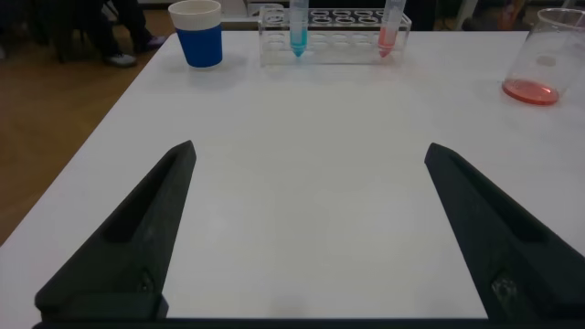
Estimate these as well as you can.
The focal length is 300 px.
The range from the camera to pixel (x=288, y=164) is 320 mm.
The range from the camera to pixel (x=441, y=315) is 206 mm.
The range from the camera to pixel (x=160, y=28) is 2685 mm.
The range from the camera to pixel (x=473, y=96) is 426 mm.
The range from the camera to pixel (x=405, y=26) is 463 mm.
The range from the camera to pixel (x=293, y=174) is 308 mm.
